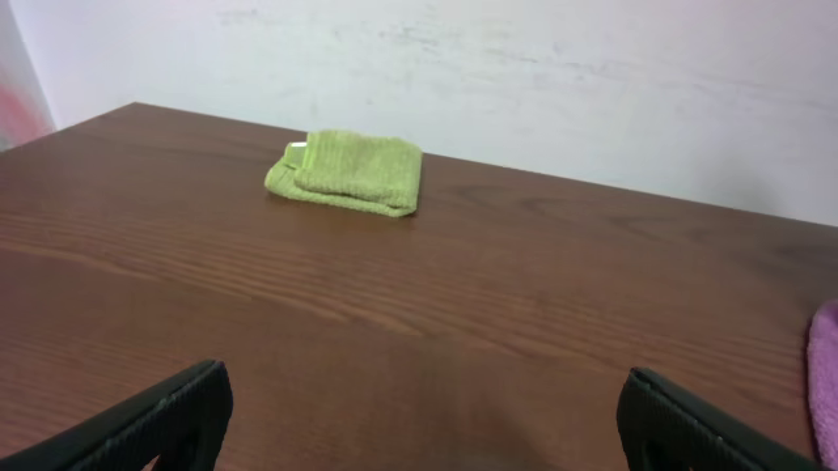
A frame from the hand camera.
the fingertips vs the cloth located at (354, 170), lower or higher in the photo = lower
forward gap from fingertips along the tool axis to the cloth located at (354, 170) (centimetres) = 39
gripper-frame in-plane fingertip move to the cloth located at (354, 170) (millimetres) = left by 78 / down by 74
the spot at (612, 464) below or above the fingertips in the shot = below
